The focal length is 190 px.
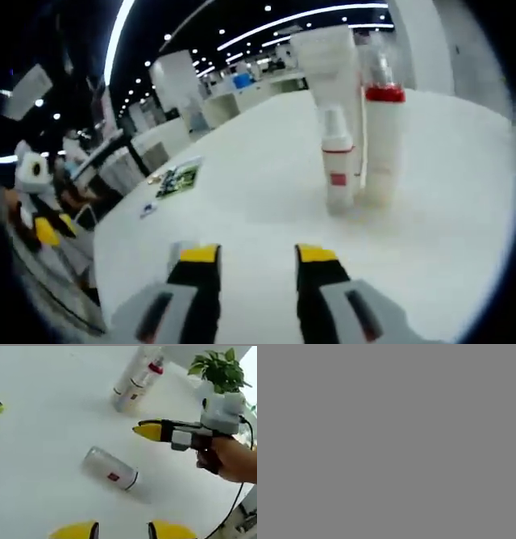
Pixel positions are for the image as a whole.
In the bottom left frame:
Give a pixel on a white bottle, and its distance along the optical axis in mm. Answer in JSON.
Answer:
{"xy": [111, 467], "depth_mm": 269}

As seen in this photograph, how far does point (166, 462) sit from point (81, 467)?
20.0 centimetres

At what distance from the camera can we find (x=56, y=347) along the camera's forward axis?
49.6 cm

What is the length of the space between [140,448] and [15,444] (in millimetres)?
240

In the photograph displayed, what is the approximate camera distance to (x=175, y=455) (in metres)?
0.437

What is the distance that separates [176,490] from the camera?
35.2 centimetres

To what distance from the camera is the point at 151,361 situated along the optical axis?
0.388 metres

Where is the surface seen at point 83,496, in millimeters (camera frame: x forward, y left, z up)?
(239, 61, -74)

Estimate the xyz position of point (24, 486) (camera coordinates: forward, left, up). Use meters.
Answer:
(0.200, 0.128, -0.055)

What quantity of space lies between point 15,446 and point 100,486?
13.9 centimetres

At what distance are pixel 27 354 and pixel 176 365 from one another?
1.347 meters

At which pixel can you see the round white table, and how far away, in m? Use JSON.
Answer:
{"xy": [8, 505], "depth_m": 0.172}

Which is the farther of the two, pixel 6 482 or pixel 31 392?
pixel 31 392

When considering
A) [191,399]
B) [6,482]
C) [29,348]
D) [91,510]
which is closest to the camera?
[6,482]

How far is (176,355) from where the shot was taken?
2689 millimetres

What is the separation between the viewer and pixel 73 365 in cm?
46.7

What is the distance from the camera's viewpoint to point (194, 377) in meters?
1.519

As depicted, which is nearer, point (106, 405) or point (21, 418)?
point (21, 418)

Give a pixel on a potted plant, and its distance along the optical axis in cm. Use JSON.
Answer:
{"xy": [222, 383], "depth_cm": 91.7}

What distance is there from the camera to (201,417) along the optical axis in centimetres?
32.8
